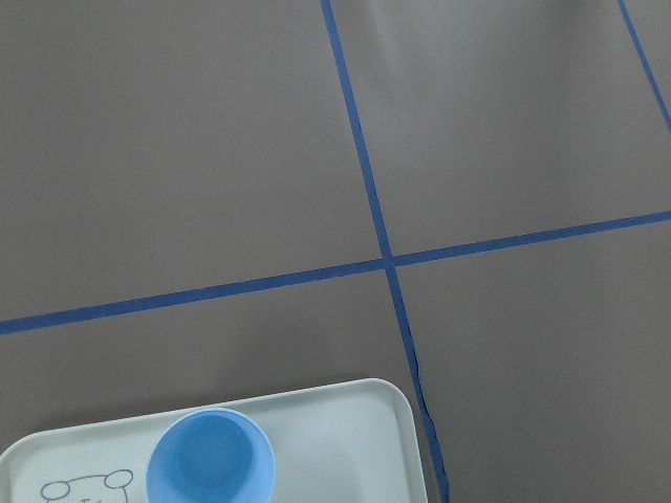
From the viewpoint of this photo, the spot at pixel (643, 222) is 53.1 centimeters away.
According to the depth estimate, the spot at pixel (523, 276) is 47.7 centimeters from the camera.
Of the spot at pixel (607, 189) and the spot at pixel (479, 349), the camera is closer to the spot at pixel (479, 349).
